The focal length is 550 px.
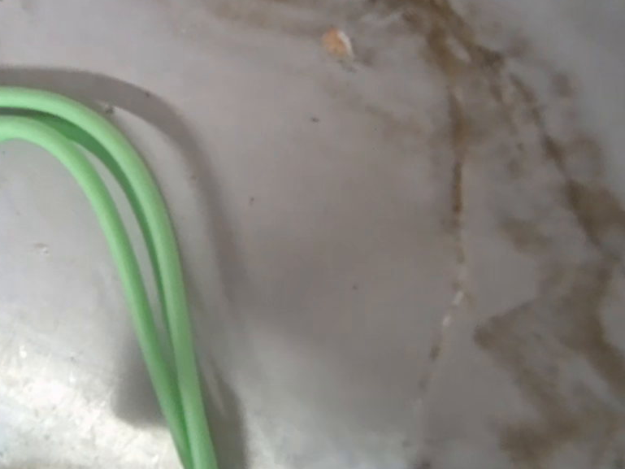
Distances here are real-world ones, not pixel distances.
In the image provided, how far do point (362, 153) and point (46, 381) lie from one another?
0.075 m

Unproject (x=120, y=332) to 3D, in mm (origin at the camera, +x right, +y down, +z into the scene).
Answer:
(-38, 17, 102)

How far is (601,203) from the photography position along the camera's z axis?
9.4cm

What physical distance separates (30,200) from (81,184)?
0.46 inches

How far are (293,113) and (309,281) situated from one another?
0.091 ft

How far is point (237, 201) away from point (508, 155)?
4.4cm

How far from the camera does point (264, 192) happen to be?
0.312ft

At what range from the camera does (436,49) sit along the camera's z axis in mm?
89

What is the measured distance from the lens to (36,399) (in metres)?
0.107

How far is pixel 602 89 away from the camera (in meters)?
0.090

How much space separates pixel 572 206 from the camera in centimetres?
9.4

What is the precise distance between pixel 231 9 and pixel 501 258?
59 millimetres

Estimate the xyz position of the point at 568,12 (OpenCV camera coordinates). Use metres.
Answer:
(0.037, -0.031, 0.087)

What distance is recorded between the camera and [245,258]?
0.321 feet

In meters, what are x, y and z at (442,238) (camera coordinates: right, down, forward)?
(0.021, 0.000, 0.096)

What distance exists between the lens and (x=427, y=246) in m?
0.096

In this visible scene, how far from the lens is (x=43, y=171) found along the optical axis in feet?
0.313

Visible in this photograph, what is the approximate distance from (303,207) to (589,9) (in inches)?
2.01
